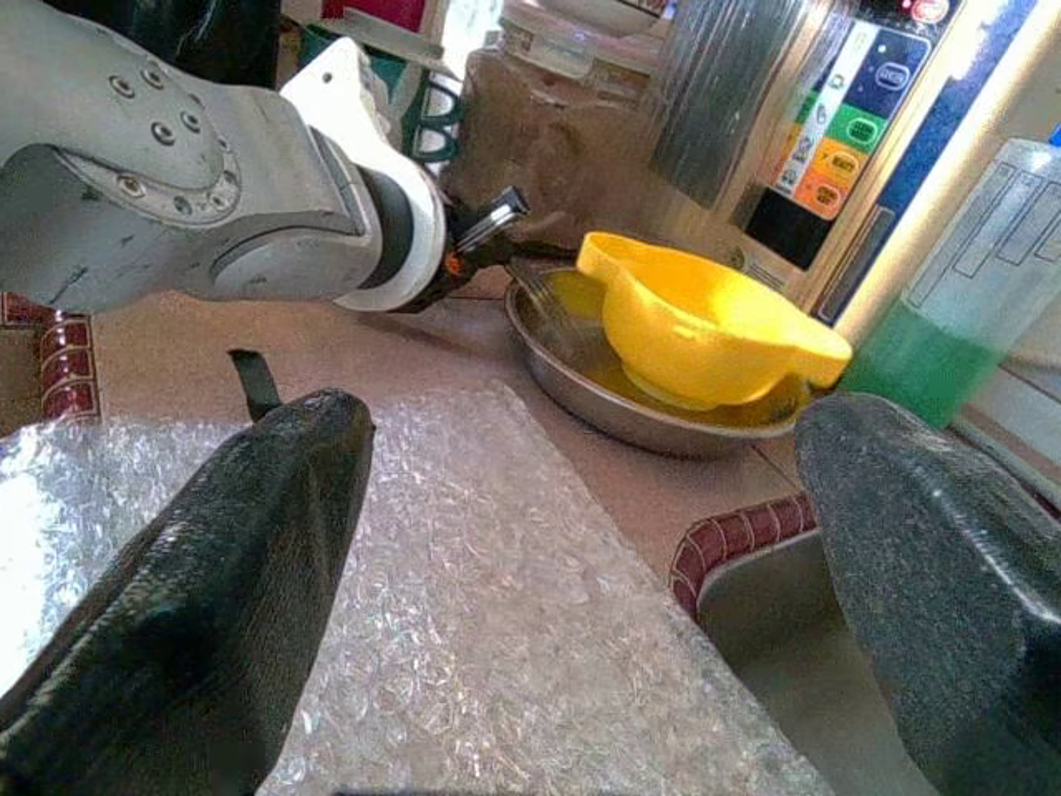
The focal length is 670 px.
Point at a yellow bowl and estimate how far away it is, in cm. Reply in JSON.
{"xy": [702, 335], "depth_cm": 30.0}
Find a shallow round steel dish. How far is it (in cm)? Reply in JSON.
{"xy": [591, 388], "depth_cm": 28.2}
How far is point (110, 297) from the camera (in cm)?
16.7
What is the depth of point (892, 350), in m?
0.359
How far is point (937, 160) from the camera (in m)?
0.342
